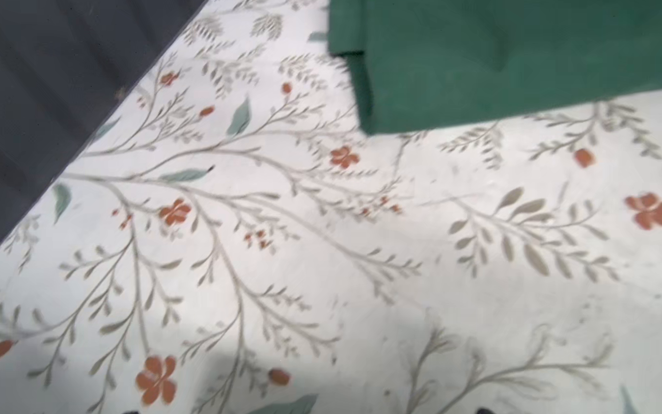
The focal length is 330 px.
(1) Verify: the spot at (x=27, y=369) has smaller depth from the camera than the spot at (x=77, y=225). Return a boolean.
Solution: true
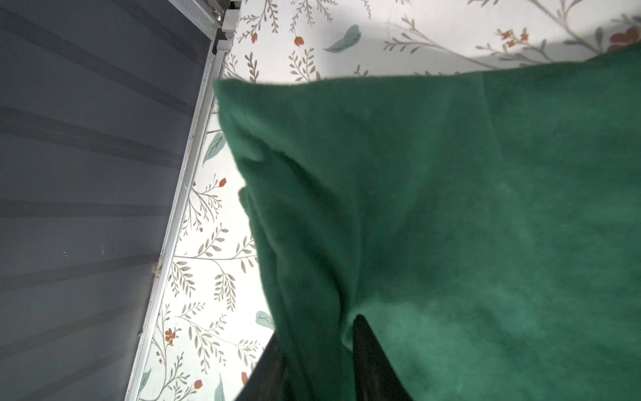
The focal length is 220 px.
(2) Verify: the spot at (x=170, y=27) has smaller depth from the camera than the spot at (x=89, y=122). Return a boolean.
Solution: false
